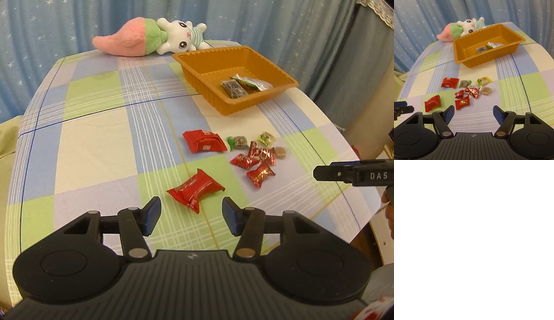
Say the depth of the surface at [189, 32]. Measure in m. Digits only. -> 0.510
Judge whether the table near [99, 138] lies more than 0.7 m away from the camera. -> no
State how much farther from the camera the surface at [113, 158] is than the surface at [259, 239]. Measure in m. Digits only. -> 0.218
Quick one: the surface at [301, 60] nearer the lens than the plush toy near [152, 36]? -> no
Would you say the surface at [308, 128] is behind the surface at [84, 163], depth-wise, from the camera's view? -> yes
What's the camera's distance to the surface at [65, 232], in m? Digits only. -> 0.066
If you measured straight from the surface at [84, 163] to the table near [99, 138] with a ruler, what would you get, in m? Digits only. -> 0.058
